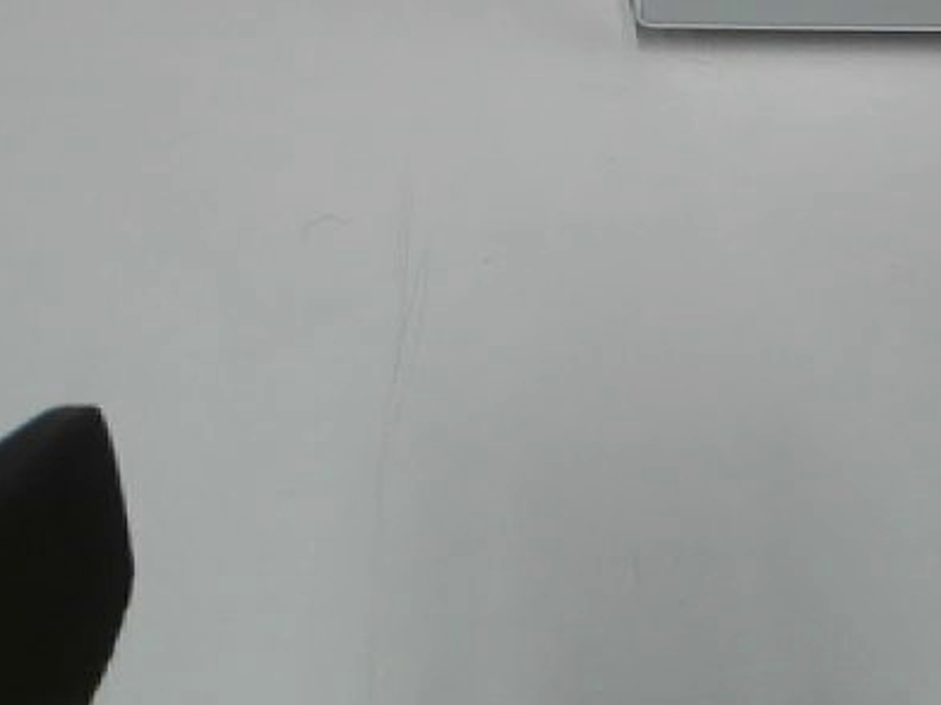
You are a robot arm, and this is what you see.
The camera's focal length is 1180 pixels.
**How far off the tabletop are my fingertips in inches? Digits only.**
9.7

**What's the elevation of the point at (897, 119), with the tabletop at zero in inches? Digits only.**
0.0

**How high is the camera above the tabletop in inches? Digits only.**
14.1

